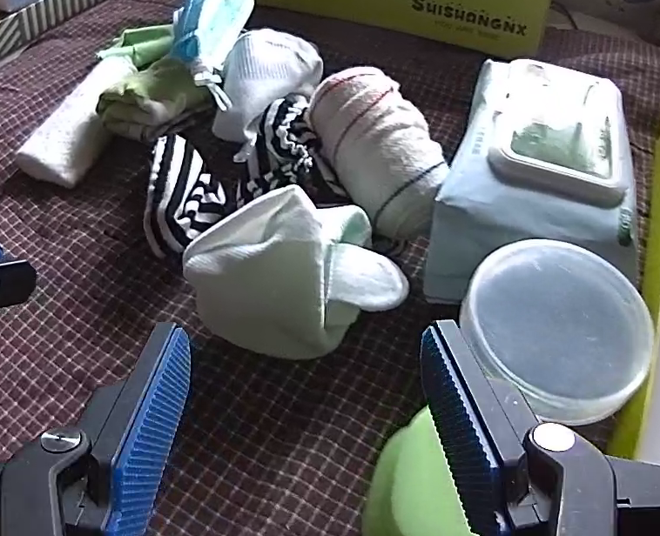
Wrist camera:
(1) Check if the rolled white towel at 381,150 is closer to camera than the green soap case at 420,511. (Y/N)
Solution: N
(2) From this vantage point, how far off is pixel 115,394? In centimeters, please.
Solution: Around 9.2 cm
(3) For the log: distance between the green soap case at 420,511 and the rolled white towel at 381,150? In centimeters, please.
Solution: Around 14.9 cm
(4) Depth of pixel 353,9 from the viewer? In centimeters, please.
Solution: Around 41.0 cm
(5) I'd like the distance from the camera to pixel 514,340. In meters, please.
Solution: Around 0.162 m
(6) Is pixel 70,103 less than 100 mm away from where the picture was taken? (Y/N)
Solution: N
